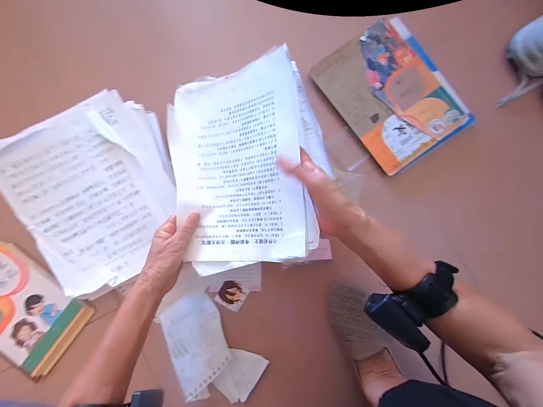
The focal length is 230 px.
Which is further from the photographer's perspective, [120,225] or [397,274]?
[120,225]

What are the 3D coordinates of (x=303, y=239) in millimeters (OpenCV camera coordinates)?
(43, 49, 315)

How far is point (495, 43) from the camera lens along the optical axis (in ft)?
1.556

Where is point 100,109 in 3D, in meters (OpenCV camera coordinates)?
(-0.305, -0.168, 0.412)

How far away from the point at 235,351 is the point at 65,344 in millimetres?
303

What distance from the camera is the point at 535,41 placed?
411mm

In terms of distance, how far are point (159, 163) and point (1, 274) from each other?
0.346 m

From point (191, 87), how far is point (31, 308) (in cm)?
48.6

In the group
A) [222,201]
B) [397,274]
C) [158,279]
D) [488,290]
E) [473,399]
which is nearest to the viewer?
[473,399]

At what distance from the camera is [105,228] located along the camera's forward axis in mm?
405

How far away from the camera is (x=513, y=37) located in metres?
0.439

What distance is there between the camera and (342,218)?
274 mm

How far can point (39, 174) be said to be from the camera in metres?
0.401

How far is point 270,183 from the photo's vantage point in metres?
0.341

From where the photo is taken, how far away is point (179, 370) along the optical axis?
0.387 metres

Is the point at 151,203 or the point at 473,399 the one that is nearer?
the point at 473,399

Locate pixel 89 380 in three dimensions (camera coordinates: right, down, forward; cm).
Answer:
(-19.0, 18.6, 24.2)

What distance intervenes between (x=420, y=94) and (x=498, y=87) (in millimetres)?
174

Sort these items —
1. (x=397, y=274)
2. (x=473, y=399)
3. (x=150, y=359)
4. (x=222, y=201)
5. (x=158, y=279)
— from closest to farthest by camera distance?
(x=473, y=399), (x=397, y=274), (x=158, y=279), (x=222, y=201), (x=150, y=359)

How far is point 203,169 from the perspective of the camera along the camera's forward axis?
0.384 m

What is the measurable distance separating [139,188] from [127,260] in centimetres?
12.8

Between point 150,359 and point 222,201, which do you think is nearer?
point 222,201

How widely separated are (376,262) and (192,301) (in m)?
0.313
